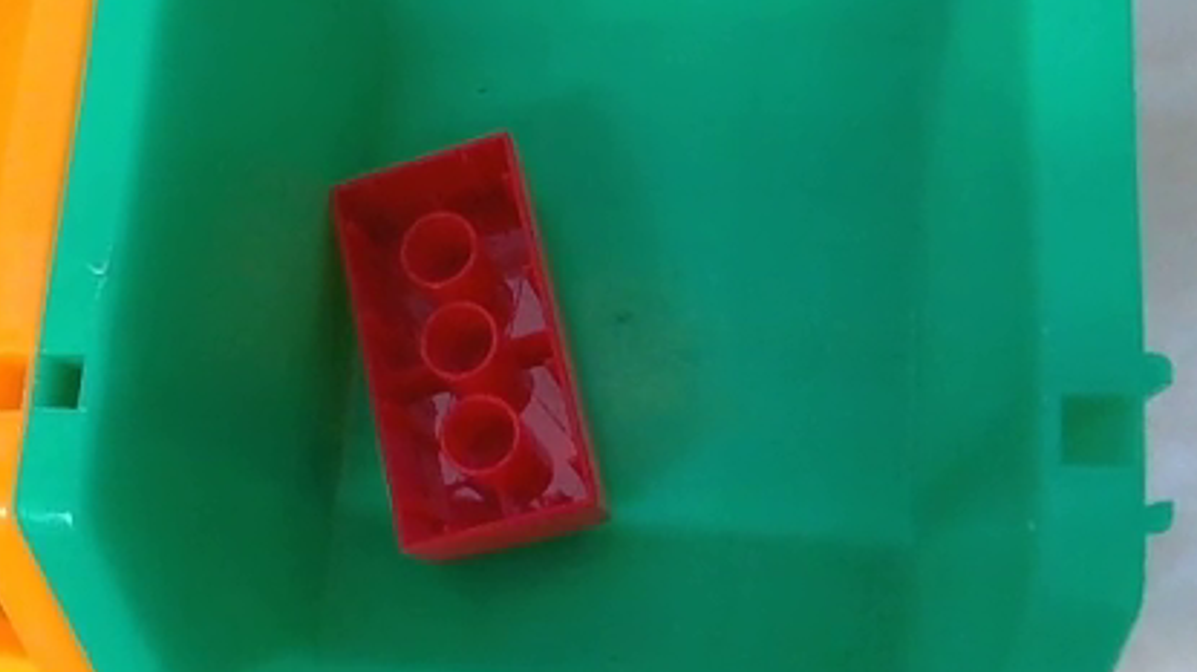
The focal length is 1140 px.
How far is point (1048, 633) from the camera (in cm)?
11.2
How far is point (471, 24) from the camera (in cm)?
21.7
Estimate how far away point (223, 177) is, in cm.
16.1
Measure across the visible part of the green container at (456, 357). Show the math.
Physical size: about 12.3 cm
Opposite edges: (38, 357), (1163, 357)
Apparent size = 1163 - 38 = 1125 px
